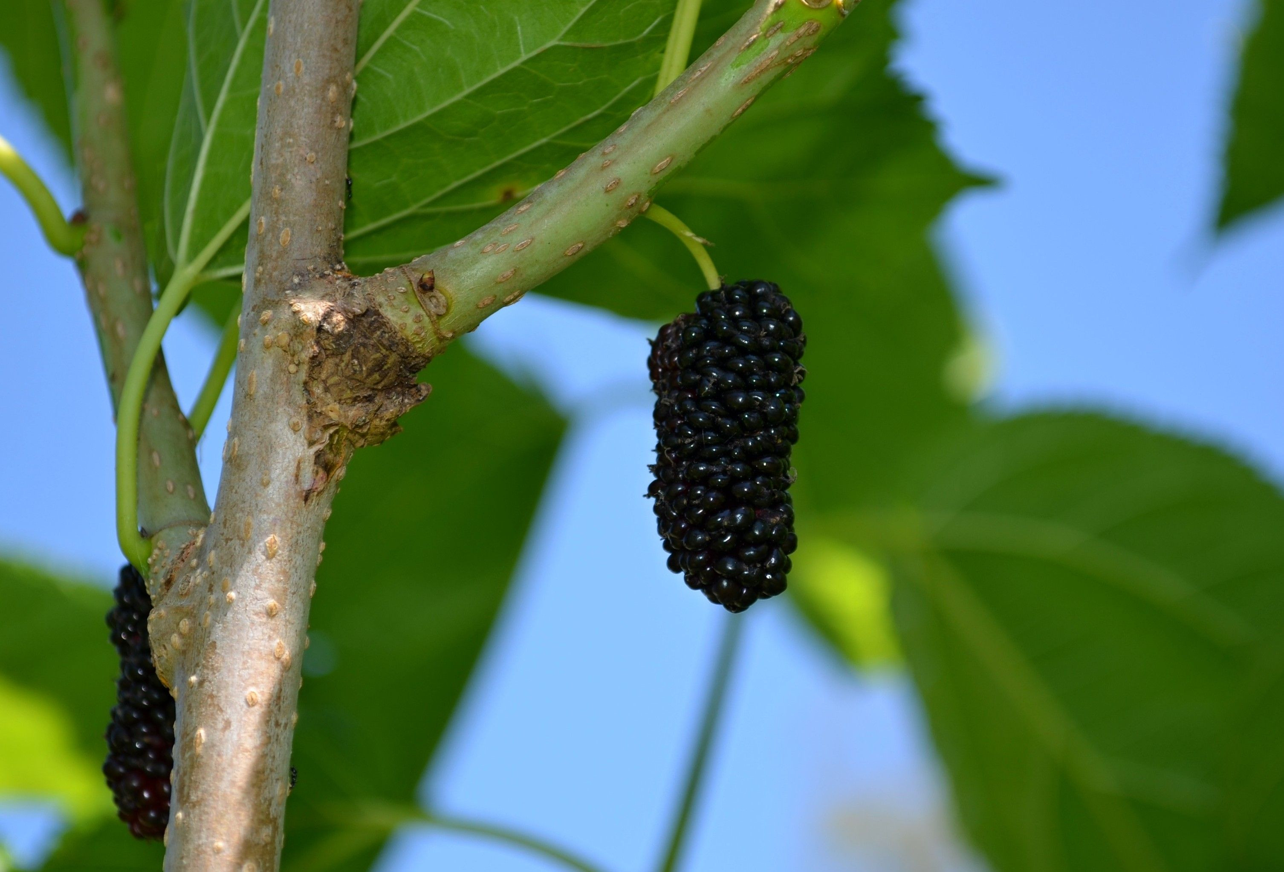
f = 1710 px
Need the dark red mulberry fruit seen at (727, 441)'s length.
~2.7cm.
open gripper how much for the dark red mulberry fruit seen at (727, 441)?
~1.2cm.
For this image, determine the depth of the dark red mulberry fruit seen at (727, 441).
~14.3cm.
